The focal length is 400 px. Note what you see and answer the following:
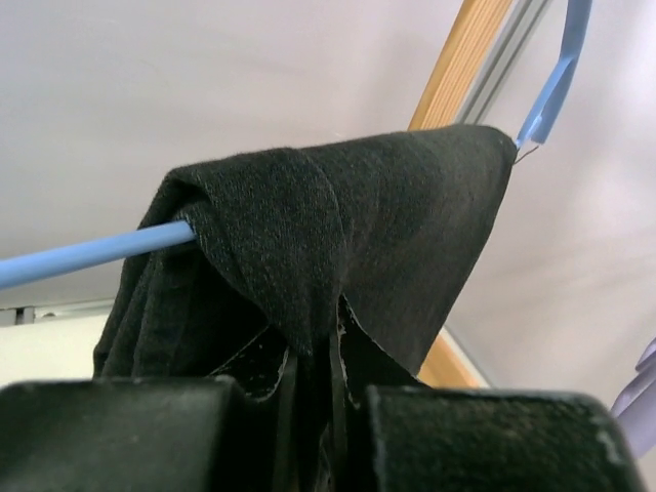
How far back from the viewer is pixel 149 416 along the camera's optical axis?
32mm

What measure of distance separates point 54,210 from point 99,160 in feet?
0.298

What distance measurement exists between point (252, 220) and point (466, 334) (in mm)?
717

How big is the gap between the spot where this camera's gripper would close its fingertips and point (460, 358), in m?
0.620

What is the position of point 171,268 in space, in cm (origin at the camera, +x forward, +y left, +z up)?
(9.4, 3.7, -0.4)

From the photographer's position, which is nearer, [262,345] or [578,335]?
[262,345]

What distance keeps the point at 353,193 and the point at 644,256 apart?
1.792 feet

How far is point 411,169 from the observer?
0.468ft

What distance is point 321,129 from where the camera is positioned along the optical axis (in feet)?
1.885

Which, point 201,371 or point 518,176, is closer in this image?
point 201,371

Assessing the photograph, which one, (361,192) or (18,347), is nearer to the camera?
(361,192)

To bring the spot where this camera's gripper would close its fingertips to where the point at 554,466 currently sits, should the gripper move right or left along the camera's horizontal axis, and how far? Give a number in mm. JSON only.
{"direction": "right", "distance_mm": 21}

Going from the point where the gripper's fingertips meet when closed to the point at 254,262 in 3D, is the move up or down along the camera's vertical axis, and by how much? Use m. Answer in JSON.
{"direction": "up", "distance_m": 0.017}

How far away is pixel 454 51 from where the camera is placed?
38.8cm

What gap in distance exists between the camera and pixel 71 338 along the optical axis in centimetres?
48.3

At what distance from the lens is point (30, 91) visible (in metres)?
0.404

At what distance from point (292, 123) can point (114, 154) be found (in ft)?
0.747

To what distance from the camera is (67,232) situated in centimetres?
52.0

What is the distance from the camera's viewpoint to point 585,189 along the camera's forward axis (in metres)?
0.549

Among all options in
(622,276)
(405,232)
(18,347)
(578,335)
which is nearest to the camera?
(405,232)

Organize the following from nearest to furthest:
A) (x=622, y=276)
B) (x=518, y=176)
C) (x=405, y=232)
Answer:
(x=405, y=232) < (x=622, y=276) < (x=518, y=176)

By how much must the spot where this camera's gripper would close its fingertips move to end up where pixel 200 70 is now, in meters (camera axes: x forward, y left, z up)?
(0.306, 0.142, 0.225)

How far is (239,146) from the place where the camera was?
540mm

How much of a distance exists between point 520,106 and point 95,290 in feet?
2.259

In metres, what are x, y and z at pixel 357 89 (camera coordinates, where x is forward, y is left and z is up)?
(0.554, -0.040, 0.221)

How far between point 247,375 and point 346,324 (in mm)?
39

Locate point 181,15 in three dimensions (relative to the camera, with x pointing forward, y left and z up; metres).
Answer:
(0.412, 0.151, 0.242)
